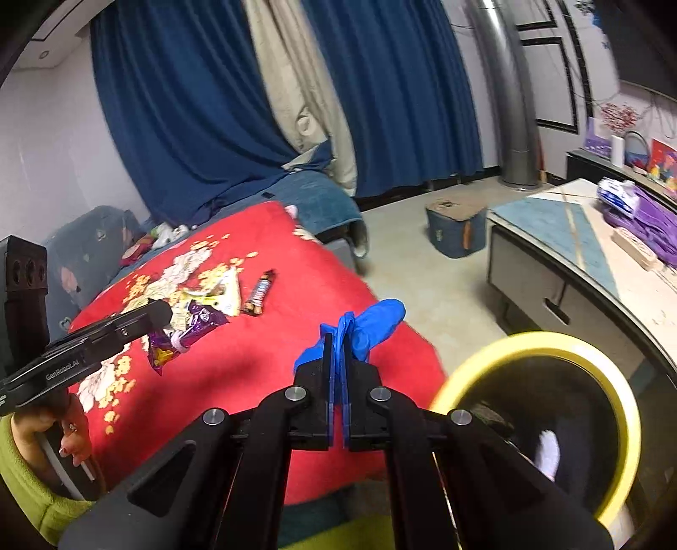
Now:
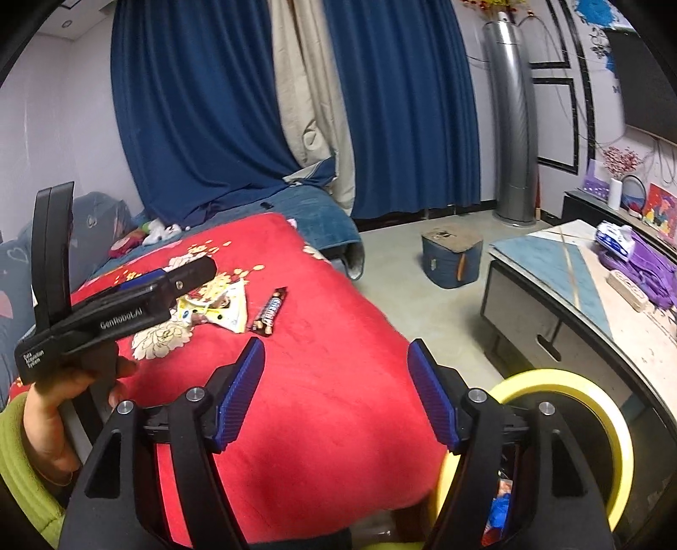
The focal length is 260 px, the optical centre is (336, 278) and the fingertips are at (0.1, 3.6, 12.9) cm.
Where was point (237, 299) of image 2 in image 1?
[230, 285]
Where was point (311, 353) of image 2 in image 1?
[295, 328]
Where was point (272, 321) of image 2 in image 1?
[261, 301]
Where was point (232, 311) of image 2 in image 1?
[227, 297]
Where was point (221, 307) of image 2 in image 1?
[217, 295]
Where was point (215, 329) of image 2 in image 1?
[213, 315]
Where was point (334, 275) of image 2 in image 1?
[322, 254]
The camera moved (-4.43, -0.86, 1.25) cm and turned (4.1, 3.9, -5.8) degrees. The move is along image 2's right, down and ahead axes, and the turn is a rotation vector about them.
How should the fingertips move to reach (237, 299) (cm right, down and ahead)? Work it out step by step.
Match in image 1: (230, 285)
Lens distortion: small
Without the rotation = (230, 285) rotated by (-4.1, -3.9, 5.8) degrees = (207, 292)
Parallax in x = 207 - 237 = -30 px
Pixels from centre = 207 - 336 = -129 px
Depth = (focal length · move right - pixels from centre · move ahead) / parallax = (260 · (-4.43) - (-129) · 1.25) / (-30) = (-1151.8 - (-161.25)) / (-30) = -990.55 / (-30) = 33.0 cm
Right of the camera ≈ -13.3 cm
Down from the camera ≈ 2.9 cm
From the fingertips = (right, down, depth) - fingertips = (-13.3, 2.9, 33.0) - (0.1, 3.6, 12.9) = (-13.4, -0.7, 20.1) cm
Between the fingers? no
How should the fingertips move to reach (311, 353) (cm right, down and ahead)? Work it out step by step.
Match in image 1: (295, 328)
Lens distortion: small
Without the rotation = (295, 328) rotated by (-4.1, -3.9, 5.8) degrees = (270, 343)
Parallax in x = 270 - 311 = -41 px
Pixels from centre = 270 - 336 = -66 px
Depth = (focal length · move right - pixels from centre · move ahead) / parallax = (260 · (-4.43) - (-66) · 1.25) / (-41) = (-1151.8 - (-82.5)) / (-41) = -1069.3 / (-41) = 26.1 cm
Right of the camera ≈ -2.6 cm
Down from the camera ≈ 7.8 cm
From the fingertips = (right, down, depth) - fingertips = (-2.6, 7.8, 26.1) - (0.1, 3.6, 12.9) = (-2.7, 4.2, 13.2) cm
Between the fingers? no
